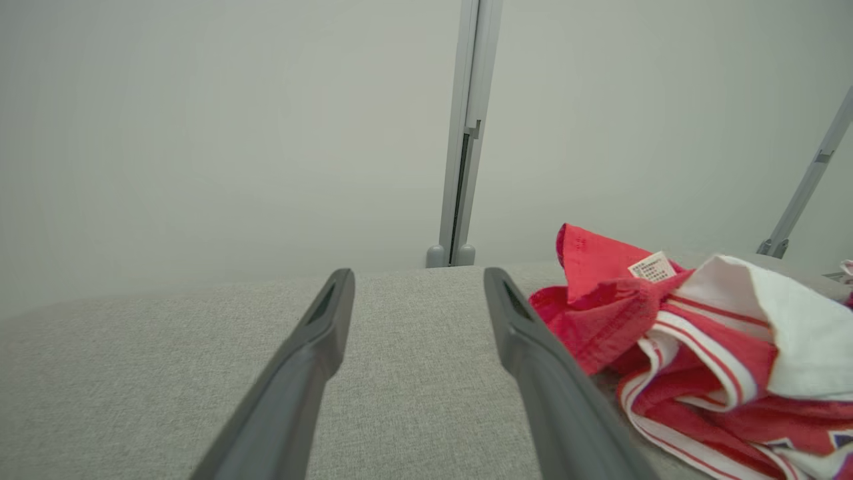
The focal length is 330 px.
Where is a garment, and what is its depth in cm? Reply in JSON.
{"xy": [721, 341], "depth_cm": 16.8}
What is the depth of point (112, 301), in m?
0.32
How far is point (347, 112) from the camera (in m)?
0.57
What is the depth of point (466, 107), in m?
0.61
